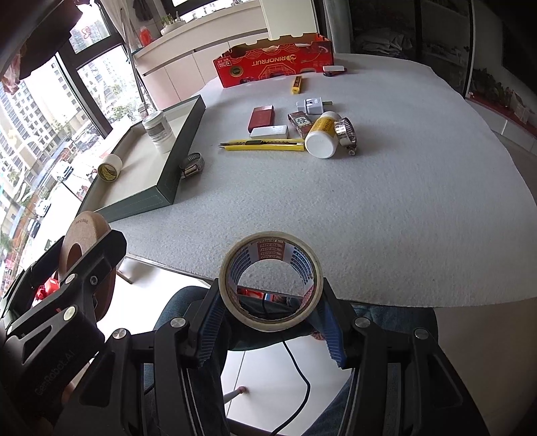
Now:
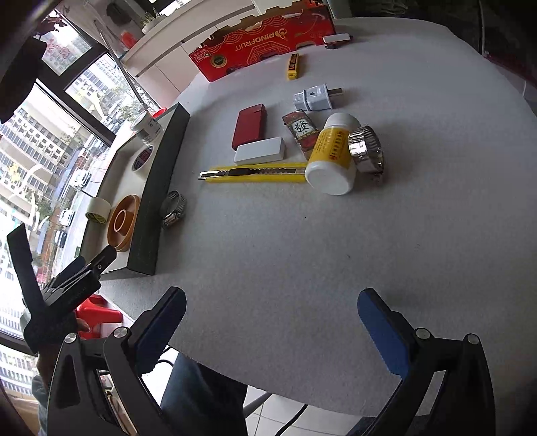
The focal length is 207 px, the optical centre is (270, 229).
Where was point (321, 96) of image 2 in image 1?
[317, 104]
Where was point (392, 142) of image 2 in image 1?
[364, 135]
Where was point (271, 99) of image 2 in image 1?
[277, 104]
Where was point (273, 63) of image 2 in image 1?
[279, 81]
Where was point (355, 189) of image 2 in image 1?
[336, 155]
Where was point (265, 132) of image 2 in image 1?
[274, 123]
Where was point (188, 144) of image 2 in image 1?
[205, 127]
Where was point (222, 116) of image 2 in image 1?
[237, 111]
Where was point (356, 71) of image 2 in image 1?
[345, 93]
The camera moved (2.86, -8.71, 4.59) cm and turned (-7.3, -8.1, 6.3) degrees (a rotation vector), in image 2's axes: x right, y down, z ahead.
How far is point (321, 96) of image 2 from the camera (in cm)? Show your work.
Same point in image 1: (317, 104)
Lens distortion: too large to triangulate
Depth by eye ~ 17.6 cm
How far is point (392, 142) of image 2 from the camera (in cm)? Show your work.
Same point in image 1: (364, 135)
Lens distortion: too large to triangulate
Depth by eye ~ 14.8 cm
